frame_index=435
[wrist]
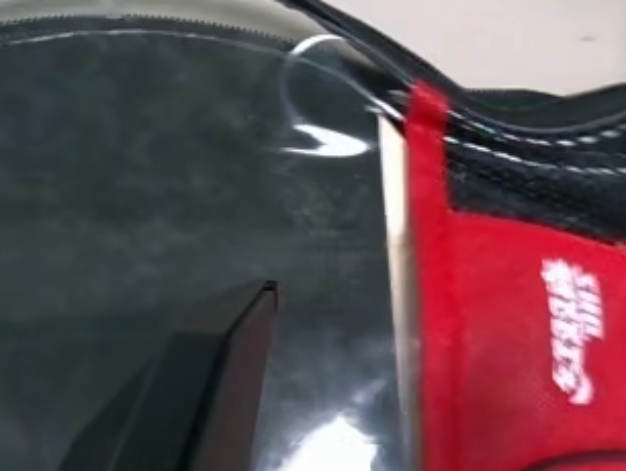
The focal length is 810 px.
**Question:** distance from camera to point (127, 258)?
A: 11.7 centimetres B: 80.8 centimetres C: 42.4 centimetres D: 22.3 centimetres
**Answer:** D: 22.3 centimetres

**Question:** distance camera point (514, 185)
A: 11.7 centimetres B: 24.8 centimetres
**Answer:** B: 24.8 centimetres

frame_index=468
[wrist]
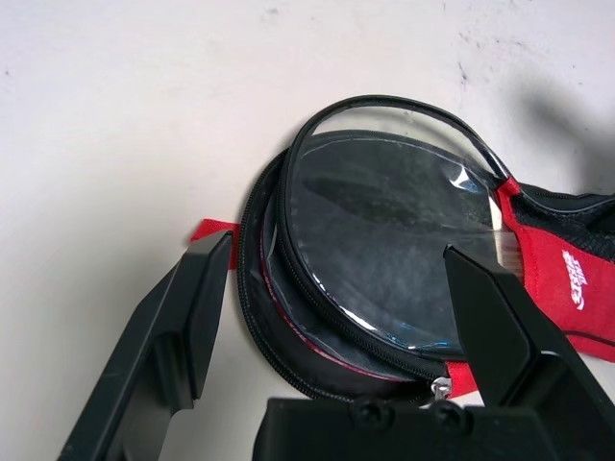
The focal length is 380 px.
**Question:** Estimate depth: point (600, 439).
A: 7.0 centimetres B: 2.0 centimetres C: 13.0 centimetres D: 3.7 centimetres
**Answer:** A: 7.0 centimetres

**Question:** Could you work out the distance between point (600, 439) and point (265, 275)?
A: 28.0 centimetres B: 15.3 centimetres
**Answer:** B: 15.3 centimetres

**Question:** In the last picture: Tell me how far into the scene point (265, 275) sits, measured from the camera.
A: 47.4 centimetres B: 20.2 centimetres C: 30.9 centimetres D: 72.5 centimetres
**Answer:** B: 20.2 centimetres

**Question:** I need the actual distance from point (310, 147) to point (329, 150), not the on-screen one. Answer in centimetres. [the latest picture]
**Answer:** 1.2 centimetres

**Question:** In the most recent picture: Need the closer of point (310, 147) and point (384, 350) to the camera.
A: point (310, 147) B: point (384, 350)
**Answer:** B: point (384, 350)

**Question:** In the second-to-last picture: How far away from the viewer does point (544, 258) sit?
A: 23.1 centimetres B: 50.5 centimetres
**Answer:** A: 23.1 centimetres

